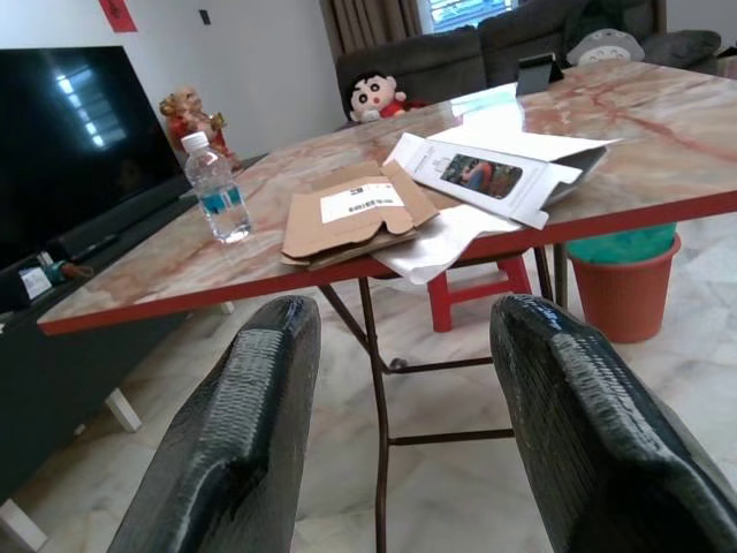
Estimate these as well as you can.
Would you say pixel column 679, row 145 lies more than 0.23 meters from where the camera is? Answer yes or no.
yes
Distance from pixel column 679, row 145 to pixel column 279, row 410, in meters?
0.515 meters
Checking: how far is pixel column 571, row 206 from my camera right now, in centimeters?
39.0 centimeters
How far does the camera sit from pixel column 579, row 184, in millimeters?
427 millimeters
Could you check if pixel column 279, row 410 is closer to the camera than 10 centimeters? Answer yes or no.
yes
